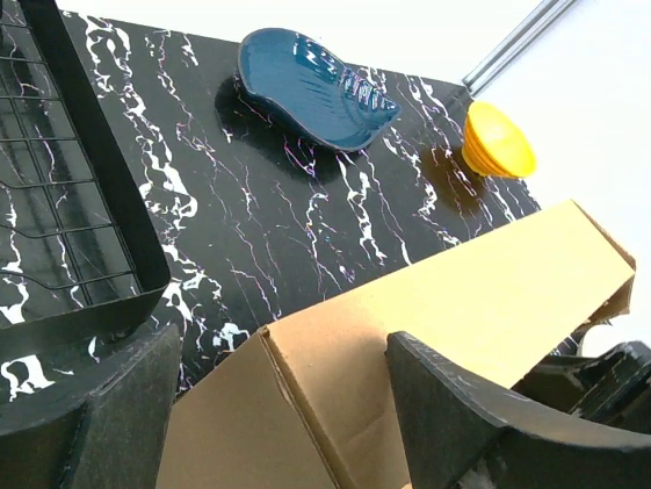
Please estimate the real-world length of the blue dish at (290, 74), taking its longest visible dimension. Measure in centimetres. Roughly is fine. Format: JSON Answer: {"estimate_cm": 17}
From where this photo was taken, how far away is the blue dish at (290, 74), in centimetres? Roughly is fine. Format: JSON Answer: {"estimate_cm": 49}
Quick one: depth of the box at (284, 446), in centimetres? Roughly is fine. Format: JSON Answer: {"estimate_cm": 14}
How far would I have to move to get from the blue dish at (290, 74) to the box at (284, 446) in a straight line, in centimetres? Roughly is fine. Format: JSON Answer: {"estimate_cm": 45}
